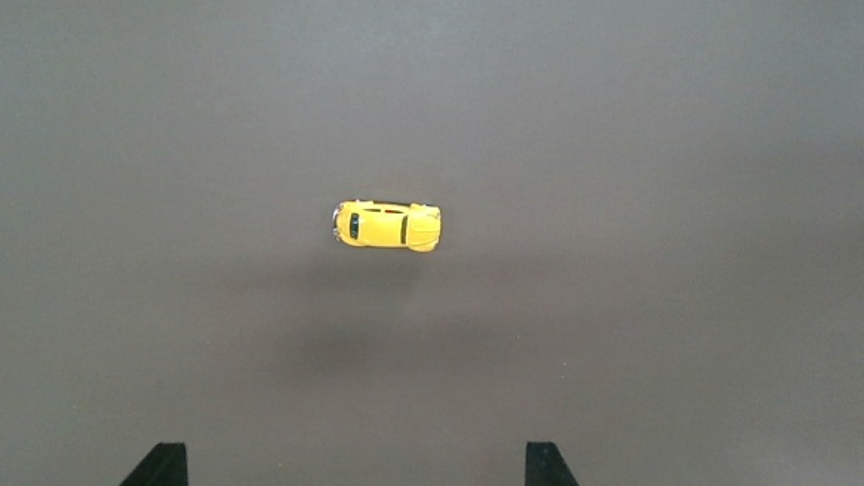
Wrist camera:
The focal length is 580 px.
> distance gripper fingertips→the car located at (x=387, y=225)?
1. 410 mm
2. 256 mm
1
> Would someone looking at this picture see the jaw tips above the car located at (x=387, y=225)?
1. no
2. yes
1
